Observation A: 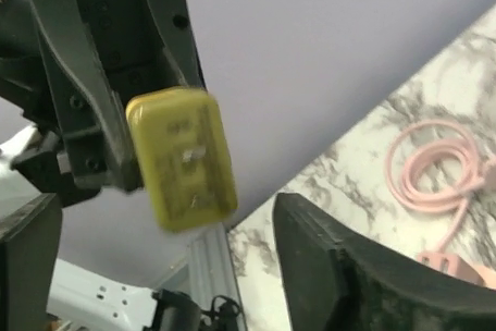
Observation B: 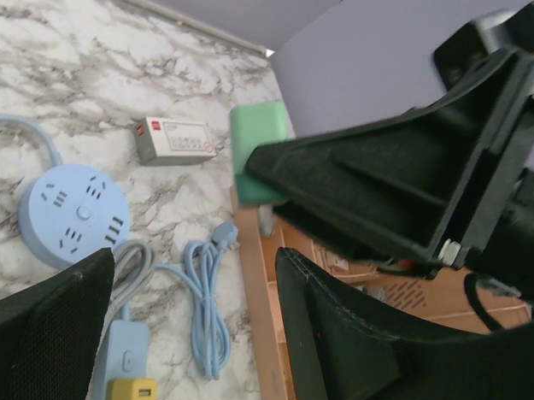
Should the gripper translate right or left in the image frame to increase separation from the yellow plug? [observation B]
right
